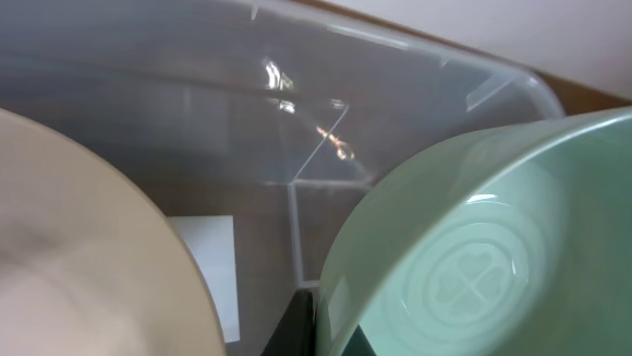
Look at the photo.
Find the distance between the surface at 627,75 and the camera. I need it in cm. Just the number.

49.0

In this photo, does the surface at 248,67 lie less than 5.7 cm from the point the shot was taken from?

No

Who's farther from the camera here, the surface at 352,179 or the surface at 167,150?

surface at 352,179

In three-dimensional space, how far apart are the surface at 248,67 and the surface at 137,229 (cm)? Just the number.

7.6

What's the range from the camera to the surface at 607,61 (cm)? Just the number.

45.7

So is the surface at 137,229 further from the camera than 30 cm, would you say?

No

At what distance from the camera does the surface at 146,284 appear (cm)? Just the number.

14.7

